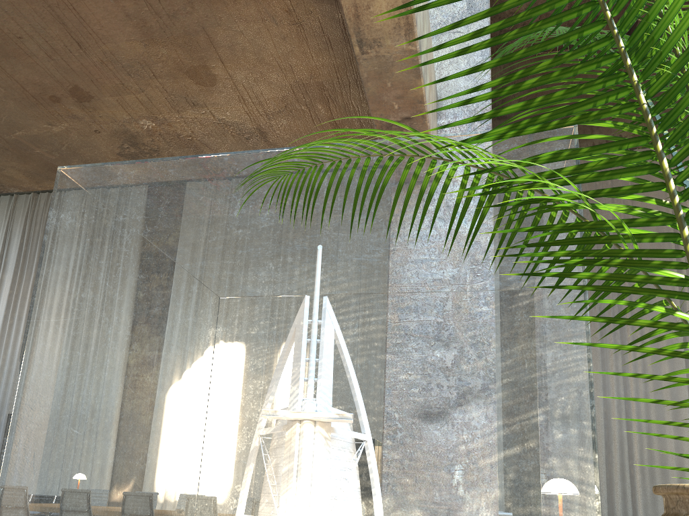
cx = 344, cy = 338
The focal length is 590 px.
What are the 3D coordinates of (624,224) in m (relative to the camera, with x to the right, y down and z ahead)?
(0.16, -0.07, 0.34)

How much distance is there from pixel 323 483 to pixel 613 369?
85.4ft

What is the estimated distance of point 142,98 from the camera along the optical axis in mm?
4359

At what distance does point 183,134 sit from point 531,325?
5776 cm

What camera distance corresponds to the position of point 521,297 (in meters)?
61.2

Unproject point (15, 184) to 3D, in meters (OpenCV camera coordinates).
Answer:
(-3.18, -1.49, 5.72)

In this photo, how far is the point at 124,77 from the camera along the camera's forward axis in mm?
4146

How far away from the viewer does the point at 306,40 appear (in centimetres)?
372

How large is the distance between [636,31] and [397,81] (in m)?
3.19

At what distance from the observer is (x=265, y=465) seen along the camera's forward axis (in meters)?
35.1

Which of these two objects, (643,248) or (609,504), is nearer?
(609,504)

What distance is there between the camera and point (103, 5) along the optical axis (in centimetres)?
354

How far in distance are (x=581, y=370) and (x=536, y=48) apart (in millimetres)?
54076

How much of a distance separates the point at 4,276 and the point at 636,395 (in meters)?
15.4

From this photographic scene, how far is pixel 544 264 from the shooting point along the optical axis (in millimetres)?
47668

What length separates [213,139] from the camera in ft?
15.8

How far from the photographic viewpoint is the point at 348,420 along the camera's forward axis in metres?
37.2

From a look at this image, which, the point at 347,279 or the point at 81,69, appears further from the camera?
the point at 347,279

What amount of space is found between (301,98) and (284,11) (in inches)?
30.9

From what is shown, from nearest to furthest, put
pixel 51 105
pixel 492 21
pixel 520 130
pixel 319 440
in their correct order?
pixel 520 130, pixel 51 105, pixel 492 21, pixel 319 440

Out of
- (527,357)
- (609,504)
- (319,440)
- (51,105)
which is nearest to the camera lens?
(51,105)

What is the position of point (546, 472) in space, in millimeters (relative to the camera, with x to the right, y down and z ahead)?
(15696, 10516, 46056)

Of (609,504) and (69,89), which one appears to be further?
(609,504)
